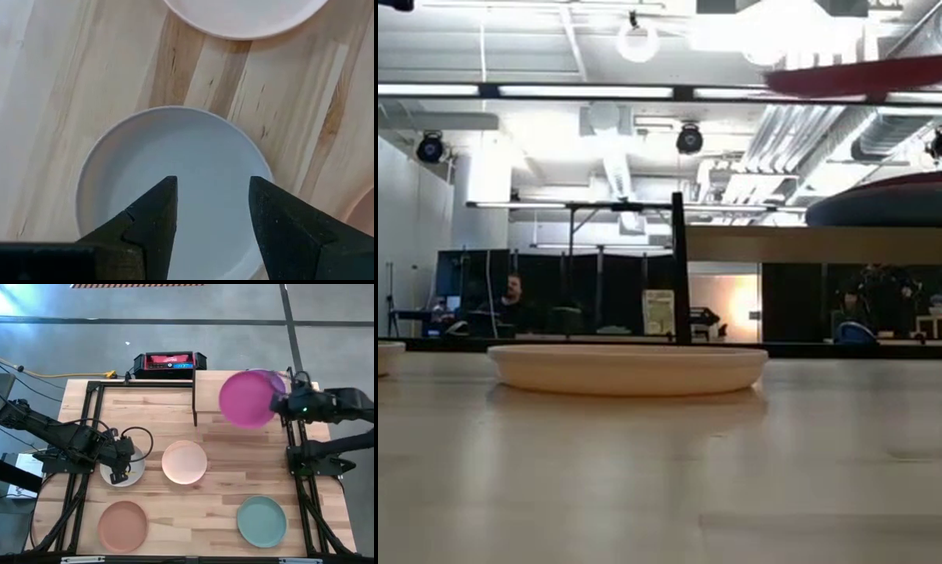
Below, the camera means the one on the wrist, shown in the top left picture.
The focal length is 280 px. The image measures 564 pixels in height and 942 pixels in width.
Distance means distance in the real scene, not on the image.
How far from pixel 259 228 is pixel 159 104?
0.199 m

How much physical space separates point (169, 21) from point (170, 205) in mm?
232

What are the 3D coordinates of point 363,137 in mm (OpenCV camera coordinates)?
(168, -2, 257)

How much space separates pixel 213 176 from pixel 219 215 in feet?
0.126

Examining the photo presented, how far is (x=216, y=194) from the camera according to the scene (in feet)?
0.875

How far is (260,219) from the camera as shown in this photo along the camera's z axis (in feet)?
0.300

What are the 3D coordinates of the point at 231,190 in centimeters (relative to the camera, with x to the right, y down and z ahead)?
(4.3, 4.8, 26.5)

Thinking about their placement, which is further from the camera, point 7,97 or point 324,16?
point 7,97

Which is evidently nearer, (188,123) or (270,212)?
(270,212)

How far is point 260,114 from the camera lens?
0.869 ft

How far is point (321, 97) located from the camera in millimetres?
260

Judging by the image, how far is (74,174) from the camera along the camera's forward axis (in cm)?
28.1

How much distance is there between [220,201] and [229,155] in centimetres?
4.6

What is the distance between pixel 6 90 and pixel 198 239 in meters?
0.247

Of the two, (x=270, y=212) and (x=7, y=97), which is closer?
(x=270, y=212)

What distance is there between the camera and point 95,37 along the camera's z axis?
0.278m

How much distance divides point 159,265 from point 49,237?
0.259m

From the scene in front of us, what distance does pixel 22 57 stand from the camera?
0.284 m

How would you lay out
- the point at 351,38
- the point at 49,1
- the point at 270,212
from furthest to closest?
the point at 49,1 > the point at 351,38 > the point at 270,212

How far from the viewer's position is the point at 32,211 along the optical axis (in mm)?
284

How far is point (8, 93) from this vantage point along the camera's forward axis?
285mm

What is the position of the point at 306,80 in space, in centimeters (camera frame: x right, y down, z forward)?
(11.5, -5.7, 26.1)

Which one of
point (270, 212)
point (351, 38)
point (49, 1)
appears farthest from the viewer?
point (49, 1)
